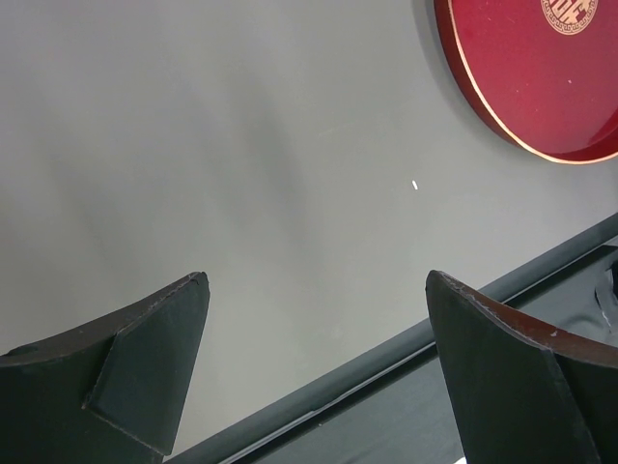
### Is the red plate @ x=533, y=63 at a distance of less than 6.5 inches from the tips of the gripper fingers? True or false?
False

